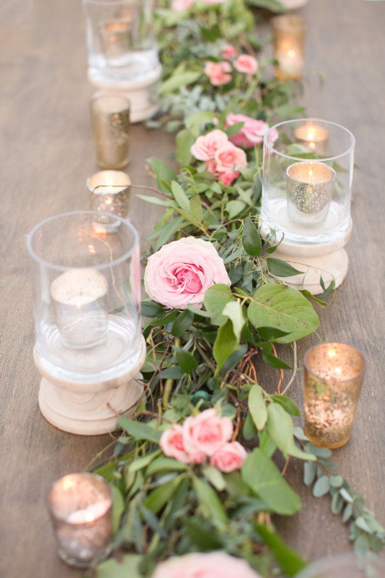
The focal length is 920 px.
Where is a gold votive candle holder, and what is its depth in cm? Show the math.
Location: (332, 393)
Edges: (326, 447), (335, 343)
Size in pixels = √((335 − 326)² + (447 − 343)²) = 104 px
Real size ≈ 9.8 cm
Distance from the camera = focal length × real size / size in pixels = 920 × 9.8 / 104 = 86.7 cm
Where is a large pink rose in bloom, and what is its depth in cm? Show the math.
Location: (183, 272)
Edges: (145, 288), (220, 257)
Size in pixels = √((220 − 145)² + (288 − 257)²) = 81 px
Real size ≈ 8.4 cm
Distance from the camera = focal length × real size / size in pixels = 920 × 8.4 / 81 = 95.4 cm
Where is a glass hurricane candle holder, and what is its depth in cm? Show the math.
Location: (87, 319)
Edges: (85, 211), (89, 433)
Size in pixels = √((89 − 85)² + (433 − 211)²) = 222 px
Real size ≈ 21.1 cm
Distance from the camera = focal length × real size / size in pixels = 920 × 21.1 / 222 = 87.4 cm
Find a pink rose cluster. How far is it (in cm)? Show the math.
Location: (204, 442)
Edges: (162, 433), (246, 451)
Size in pixels = √((246 − 162)² + (451 − 433)²) = 86 px
Real size ≈ 7.4 cm
Distance from the camera = focal length × real size / size in pixels = 920 × 7.4 / 86 = 79.2 cm
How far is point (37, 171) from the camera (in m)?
1.379
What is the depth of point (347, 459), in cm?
87.6
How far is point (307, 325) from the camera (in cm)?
93.5
